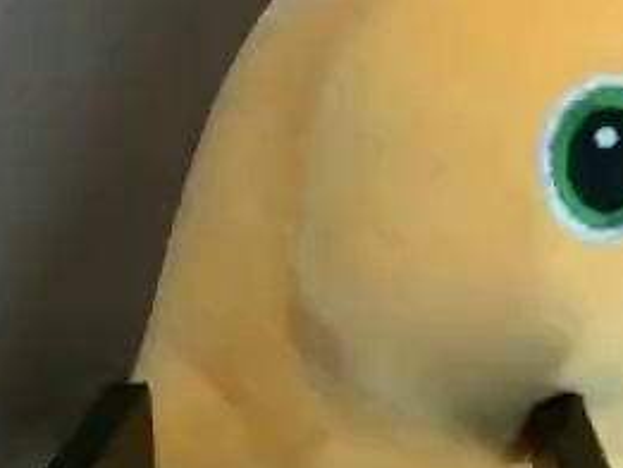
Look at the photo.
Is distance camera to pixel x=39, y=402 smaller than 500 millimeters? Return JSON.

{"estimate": true}

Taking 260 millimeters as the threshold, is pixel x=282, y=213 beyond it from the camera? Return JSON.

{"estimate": false}

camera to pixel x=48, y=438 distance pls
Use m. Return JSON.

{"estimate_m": 0.284}

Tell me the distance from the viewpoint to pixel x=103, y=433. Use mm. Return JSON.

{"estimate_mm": 136}

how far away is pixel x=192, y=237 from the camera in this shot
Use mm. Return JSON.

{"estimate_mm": 165}

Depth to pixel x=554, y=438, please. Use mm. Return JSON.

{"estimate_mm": 131}

